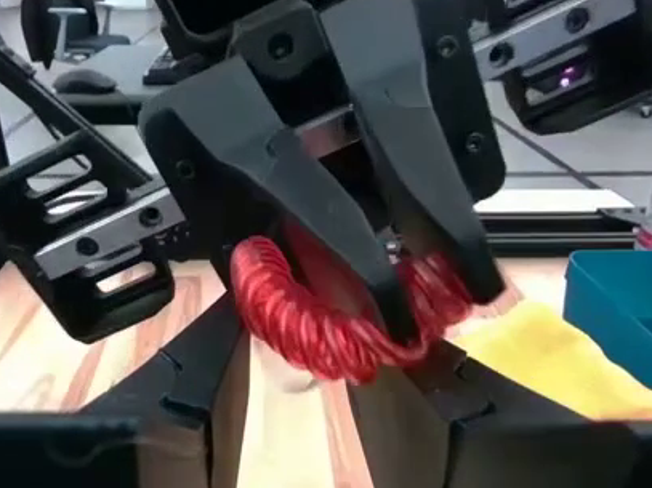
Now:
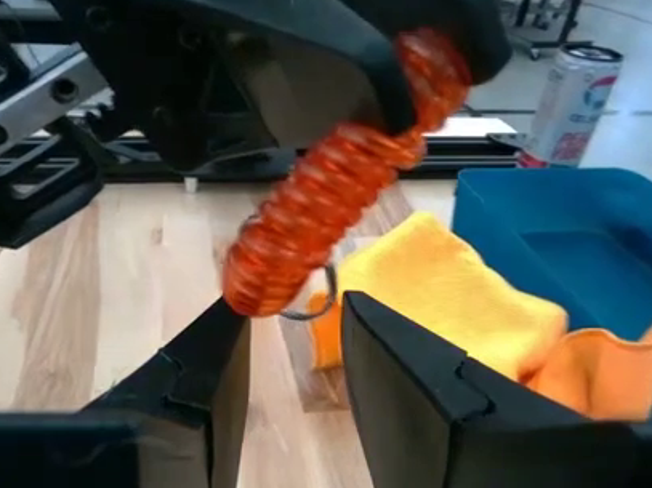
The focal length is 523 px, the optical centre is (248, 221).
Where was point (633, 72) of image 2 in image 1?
out of view
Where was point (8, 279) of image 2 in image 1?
[120, 351]
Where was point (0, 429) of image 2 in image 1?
on the gripper
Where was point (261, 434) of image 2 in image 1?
out of view
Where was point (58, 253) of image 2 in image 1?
[165, 328]
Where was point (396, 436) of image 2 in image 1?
on the gripper
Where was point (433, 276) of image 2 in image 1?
[547, 369]
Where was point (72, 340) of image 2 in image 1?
hidden
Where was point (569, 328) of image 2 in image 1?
out of view
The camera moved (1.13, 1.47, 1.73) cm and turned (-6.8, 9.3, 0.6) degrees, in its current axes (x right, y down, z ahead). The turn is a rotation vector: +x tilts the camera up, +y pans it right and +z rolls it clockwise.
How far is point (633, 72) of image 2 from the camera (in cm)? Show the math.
Same point in image 1: out of view, so can't triangulate
Estimated depth ≈ 397.1 cm
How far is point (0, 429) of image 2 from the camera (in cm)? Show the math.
Same point in image 1: it moves with the camera, so can't triangulate
Estimated depth ≈ 3.5 cm
